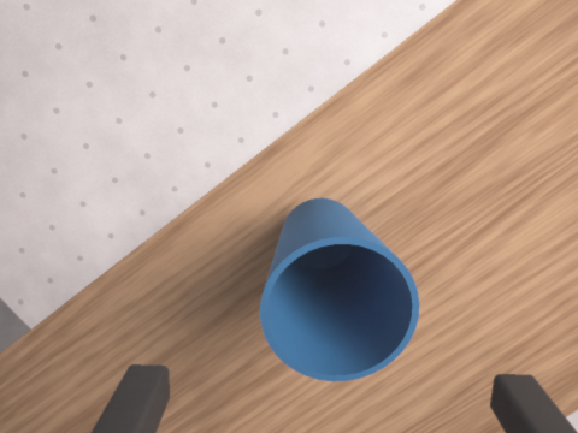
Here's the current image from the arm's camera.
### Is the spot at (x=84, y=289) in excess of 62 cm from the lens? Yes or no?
No.

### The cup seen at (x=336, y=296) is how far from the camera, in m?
It's 0.280 m away.

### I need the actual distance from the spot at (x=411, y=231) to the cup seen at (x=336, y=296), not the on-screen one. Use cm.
It comes to 6.6 cm.

